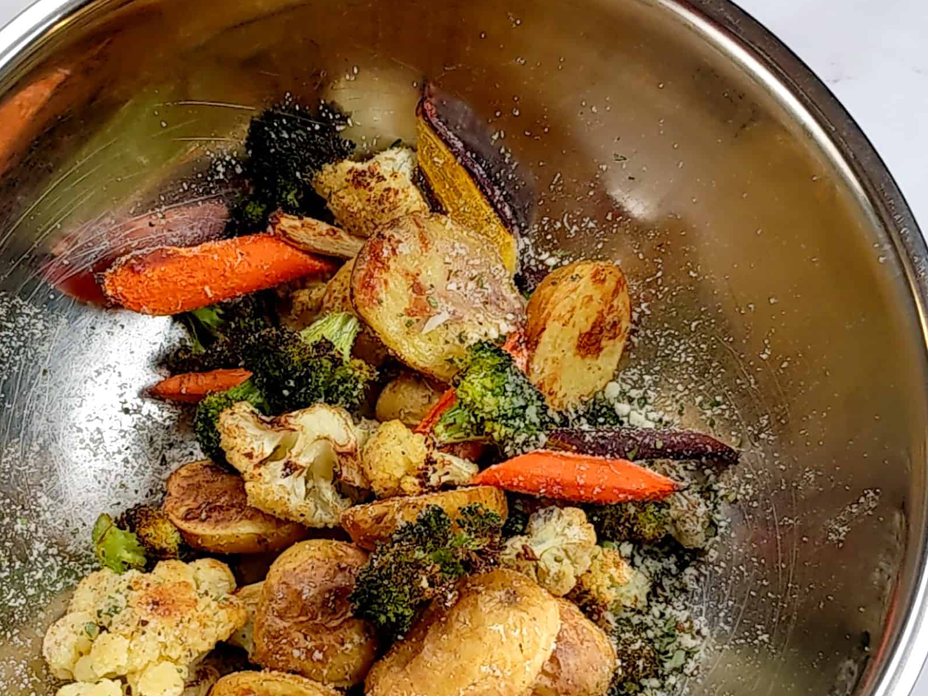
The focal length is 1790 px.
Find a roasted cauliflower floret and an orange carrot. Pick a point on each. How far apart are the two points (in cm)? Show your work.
Roasted cauliflower floret: pixel (138, 638), depth ≈ 49.3 cm
Orange carrot: pixel (206, 274), depth ≈ 53.3 cm
Difference in the image plane ≈ 10.5 cm
Depth difference = 53.3 − 49.3 = 4.0 cm
Distance = √(difference in the image plane² + depth difference²) = √(10.5² + 4.0²) = 11.2 cm
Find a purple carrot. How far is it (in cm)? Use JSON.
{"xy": [641, 443], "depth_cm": 52.4}
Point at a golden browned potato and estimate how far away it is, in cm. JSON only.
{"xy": [464, 666], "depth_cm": 46.6}
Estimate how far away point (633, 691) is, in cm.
51.7
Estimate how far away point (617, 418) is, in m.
0.543
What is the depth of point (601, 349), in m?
0.537
